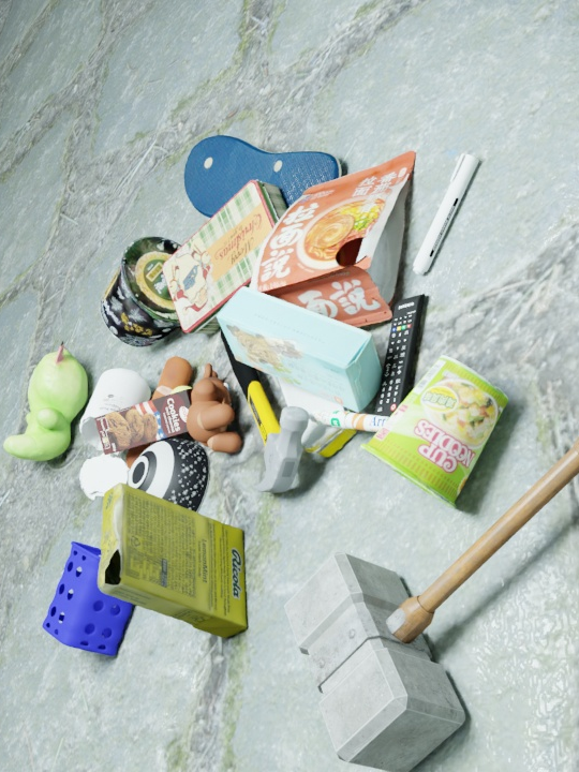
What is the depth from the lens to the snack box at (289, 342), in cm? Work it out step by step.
Edge pixels: (217, 313), (381, 378)
Real size parallel to the image plane ≈ 18.3 cm
Apparent size = √((381 - 217)² + (378 - 313)²) = 176 px
Focal length ≈ 980 px
Depth = focal length · real size / apparent size = 980 · 18.3 / 176 = 101.9 cm
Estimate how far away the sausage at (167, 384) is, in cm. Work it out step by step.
Edge pixels: (176, 355), (128, 467)
Real size parallel to the image plane ≈ 16.2 cm
Apparent size = √((176 - 128)² + (467 - 355)²) = 122 px
Depth = focal length · real size / apparent size = 980 · 16.2 / 122 = 130.1 cm
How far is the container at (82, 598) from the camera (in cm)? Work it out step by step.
Edge pixels: (99, 548), (65, 644)
Real size parallel to the image plane ≈ 12.7 cm
Apparent size = √((99 - 65)² + (644 - 548)²) = 102 px
Depth = focal length · real size / apparent size = 980 · 12.7 / 102 = 122.0 cm
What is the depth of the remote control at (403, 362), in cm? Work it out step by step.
Edge pixels: (414, 296), (389, 415)
Real size parallel to the image plane ≈ 12.2 cm
Apparent size = √((414 - 389)² + (415 - 296)²) = 122 px
Depth = focal length · real size / apparent size = 980 · 12.2 / 122 = 98.0 cm
